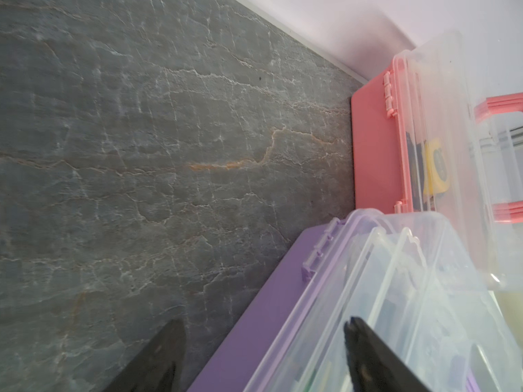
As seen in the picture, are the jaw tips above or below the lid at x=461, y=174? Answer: The jaw tips appear below the lid at x=461, y=174 in the picture.
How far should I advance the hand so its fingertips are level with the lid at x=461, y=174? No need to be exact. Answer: 15 centimeters.
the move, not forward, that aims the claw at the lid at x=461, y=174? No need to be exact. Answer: Right 20 centimeters; up 1 centimeter.
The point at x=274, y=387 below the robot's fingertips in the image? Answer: Yes.
